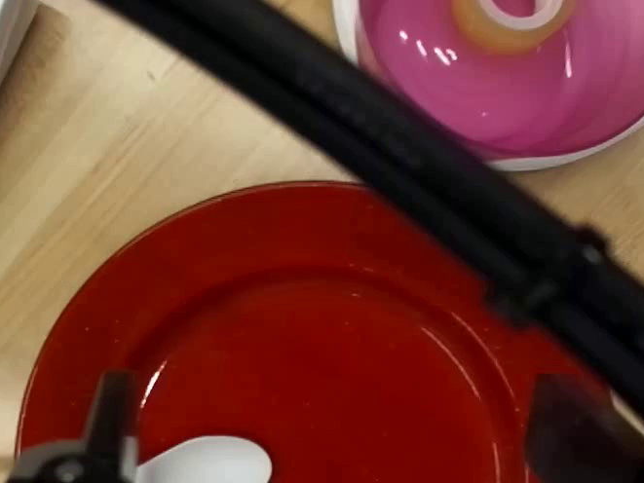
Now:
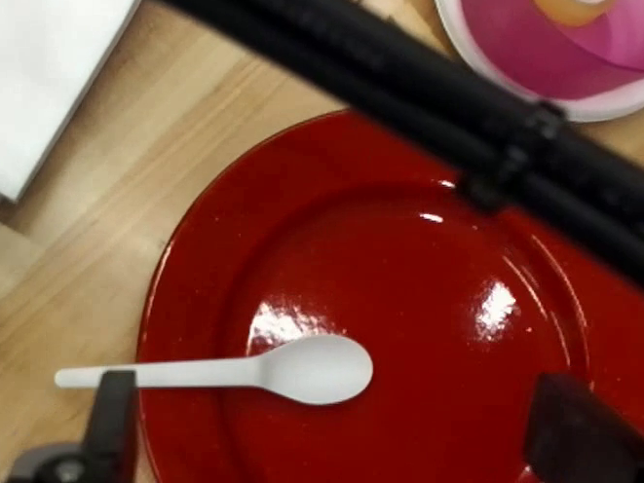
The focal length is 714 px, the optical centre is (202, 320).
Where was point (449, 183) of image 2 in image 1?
[347, 265]
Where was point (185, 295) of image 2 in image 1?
[57, 411]
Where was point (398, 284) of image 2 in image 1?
[298, 375]
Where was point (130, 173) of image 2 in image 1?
[12, 269]
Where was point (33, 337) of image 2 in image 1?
out of view
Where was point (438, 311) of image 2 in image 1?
[345, 401]
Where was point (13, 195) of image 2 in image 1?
out of view
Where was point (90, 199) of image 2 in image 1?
out of view
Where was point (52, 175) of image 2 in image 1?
out of view
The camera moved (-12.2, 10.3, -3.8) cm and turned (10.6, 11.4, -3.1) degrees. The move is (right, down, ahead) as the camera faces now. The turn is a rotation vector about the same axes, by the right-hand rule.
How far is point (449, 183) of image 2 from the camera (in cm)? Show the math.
In image 1: (347, 265)
Lens distortion: small
Without the rotation = (347, 265) rotated by (-10.6, -11.4, 3.1) degrees = (202, 402)
Disparity in x = 202 - 449 = -247 px
Pixels from centre = 202 - 202 = 0 px
Depth = (focal length × move right - pixels from centre × move ahead) / disparity = (714 × (-12.2) - 0 × (-3.8)) / (-247) = (-8710.8 - 0) / (-247) = -8710.8 / (-247) = 35.3 cm
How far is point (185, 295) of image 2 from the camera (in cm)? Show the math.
In image 1: (57, 411)
Lens distortion: small
Without the rotation = (57, 411) rotated by (-10.6, -11.4, 3.1) degrees = (-119, 548)
Disparity in x = -119 - 185 = -304 px
Pixels from centre = -119 - 202 = -321 px
Depth = (focal length × move right - pixels from centre × move ahead) / disparity = (714 × (-12.2) - (-321) × (-3.8)) / (-304) = (-8710.8 - 1219.8) / (-304) = -9930.6 / (-304) = 32.7 cm
